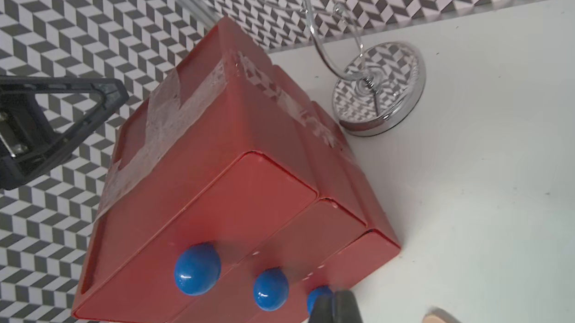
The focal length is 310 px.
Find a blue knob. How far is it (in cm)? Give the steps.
Location: (198, 264)
Edges: (185, 251), (210, 288)
Apparent span = sqrt((210 - 185)**2 + (288 - 251)**2) = 45 px
True span ~ 3.0 cm
Depth = focal length * true span / apparent span = 310 * 3.0 / 45 = 20.7 cm
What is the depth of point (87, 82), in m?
0.220
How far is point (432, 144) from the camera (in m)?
0.369
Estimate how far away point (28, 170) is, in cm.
20.1
